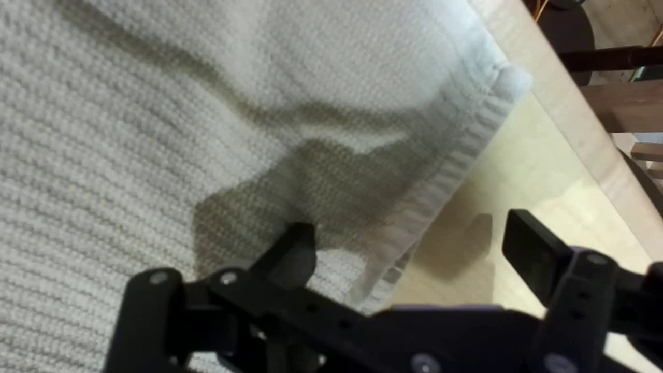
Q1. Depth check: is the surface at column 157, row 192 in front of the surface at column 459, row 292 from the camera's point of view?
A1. yep

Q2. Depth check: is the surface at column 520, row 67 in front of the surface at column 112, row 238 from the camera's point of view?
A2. nope

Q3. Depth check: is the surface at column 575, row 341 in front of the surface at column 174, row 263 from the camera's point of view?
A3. yep

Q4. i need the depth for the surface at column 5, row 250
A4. 11.9 cm

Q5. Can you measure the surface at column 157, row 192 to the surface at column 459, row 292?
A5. 14.0 cm

